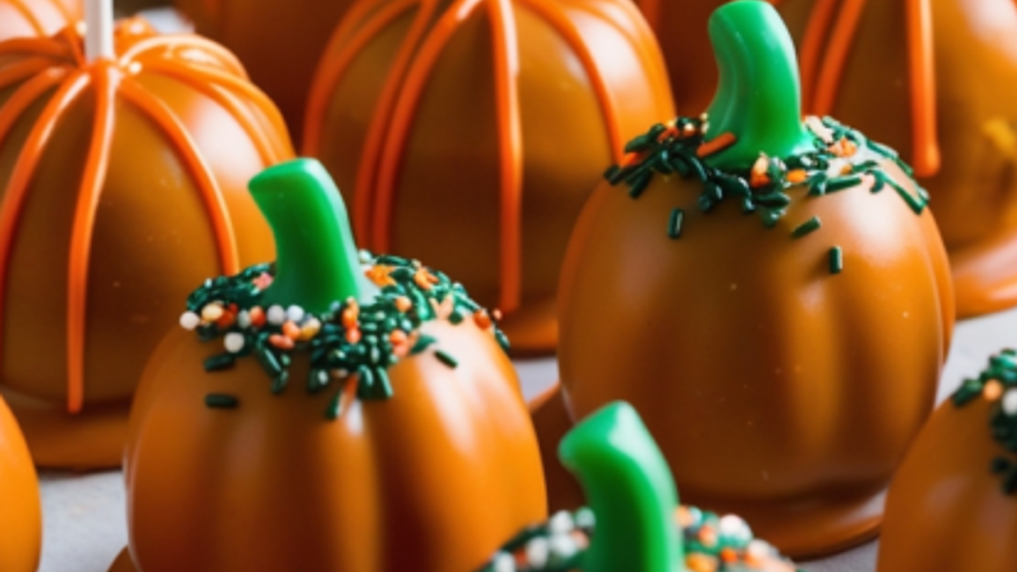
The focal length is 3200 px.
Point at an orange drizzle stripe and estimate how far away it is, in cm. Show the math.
Pixel: (87, 223)
Endpoints: (70, 412), (104, 60)
Span in the image = sqrt((104 - 70)^2 + (412 - 60)^2) = 354 px
True span: about 4.2 cm
Depth = focal length * true span / span in the image = 3200 * 4.2 / 354 = 38.0 cm
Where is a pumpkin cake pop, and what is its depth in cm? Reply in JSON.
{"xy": [939, 25], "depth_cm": 41.2}
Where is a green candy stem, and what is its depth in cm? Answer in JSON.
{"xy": [626, 506], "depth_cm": 29.0}
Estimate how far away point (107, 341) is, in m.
0.382
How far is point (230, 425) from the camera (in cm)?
33.3
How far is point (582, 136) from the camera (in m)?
0.404
